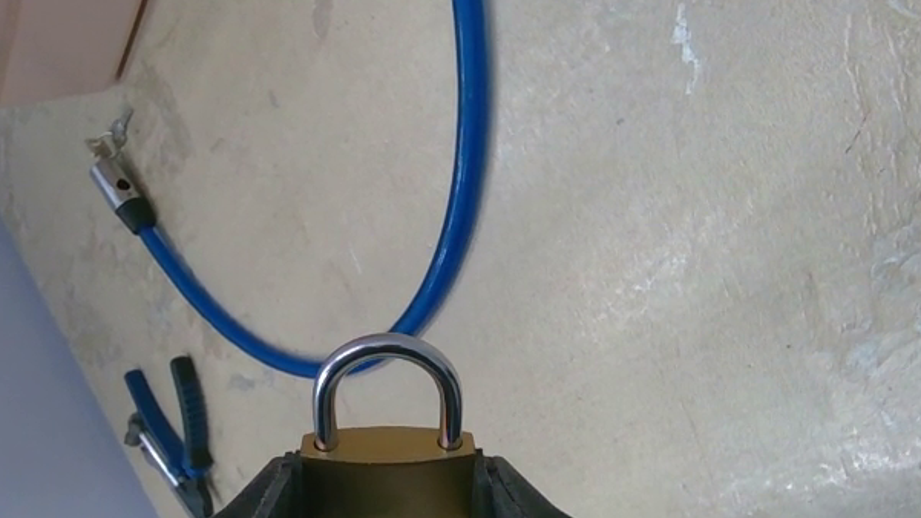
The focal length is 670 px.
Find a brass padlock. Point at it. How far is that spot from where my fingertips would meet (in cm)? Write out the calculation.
Where the fingertips would meet: pixel (392, 473), depth ≈ 14.8 cm
Brass padlock: pixel (386, 472), depth ≈ 14.4 cm
Forward = object depth - fingertip depth = 14.4 - 14.8 = -0.4 cm
Right of the fingertips ≈ -0.1 cm
Down from the fingertips ≈ -0.1 cm
Straight-line distance = √(forward² + right² + down²) = √((-0.4)² + (-0.1)² + (-0.1)²) = 0.4 cm
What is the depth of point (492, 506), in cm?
12.5
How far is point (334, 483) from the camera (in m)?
0.146
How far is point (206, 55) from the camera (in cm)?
41.9
